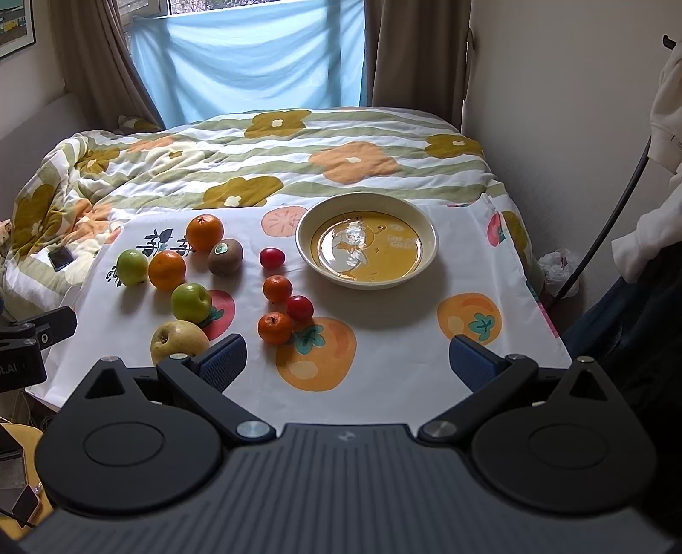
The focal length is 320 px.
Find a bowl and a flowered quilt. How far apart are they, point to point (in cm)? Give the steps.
Bowl: pixel (365, 241), depth ≈ 47.4 cm
Flowered quilt: pixel (98, 180), depth ≈ 95.7 cm
Offset across the image ≈ 106.1 cm
Depth offset = 95.7 - 47.4 = 48.3 cm
Total distance = √(offset across the image² + depth offset²) = √(106.1² + 48.3²) = 116.6 cm
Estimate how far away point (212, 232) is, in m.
0.452
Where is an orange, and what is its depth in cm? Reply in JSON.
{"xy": [166, 266], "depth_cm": 39.1}
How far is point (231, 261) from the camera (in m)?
0.417
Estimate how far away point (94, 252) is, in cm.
75.7
